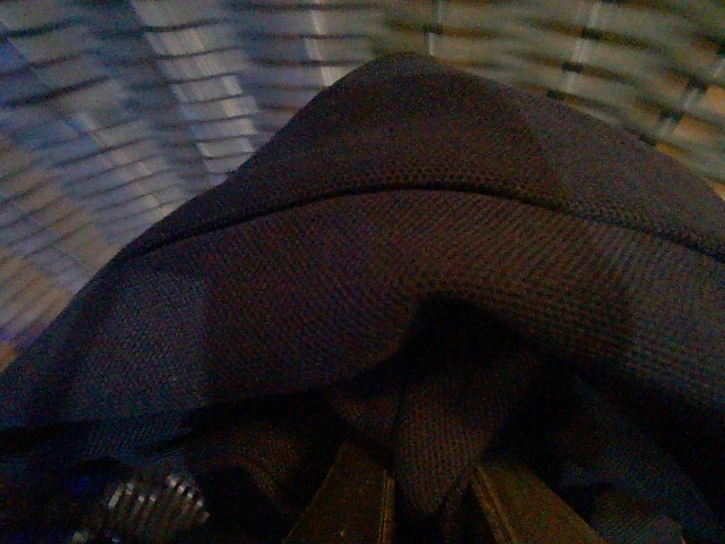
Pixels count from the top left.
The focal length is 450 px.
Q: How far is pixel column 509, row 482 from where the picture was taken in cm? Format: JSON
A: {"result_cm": 6.8}
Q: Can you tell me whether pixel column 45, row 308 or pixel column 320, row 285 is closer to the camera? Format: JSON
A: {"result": "pixel column 320, row 285"}
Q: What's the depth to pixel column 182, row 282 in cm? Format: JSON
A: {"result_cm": 7.0}
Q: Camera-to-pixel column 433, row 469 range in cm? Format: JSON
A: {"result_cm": 6.9}
